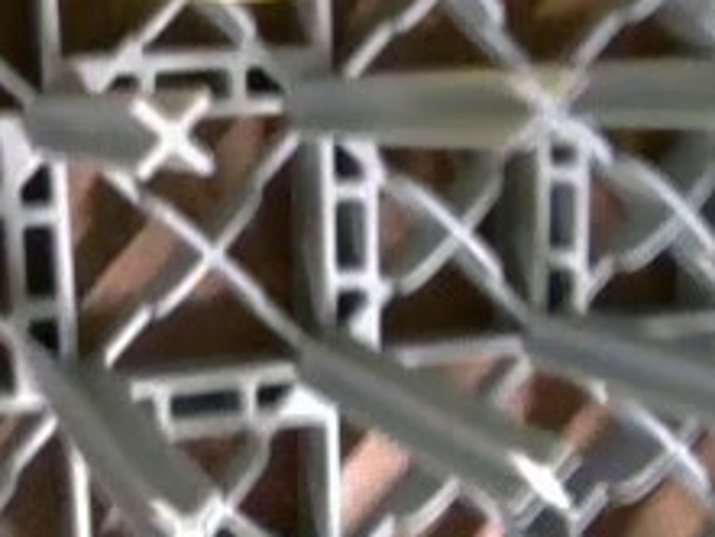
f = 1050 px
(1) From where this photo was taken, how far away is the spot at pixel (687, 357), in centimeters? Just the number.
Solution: 21.2
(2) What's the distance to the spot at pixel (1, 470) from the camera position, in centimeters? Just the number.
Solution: 20.1
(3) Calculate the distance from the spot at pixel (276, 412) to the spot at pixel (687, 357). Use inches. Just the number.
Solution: 3.0
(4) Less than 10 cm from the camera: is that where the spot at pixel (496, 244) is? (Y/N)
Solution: N
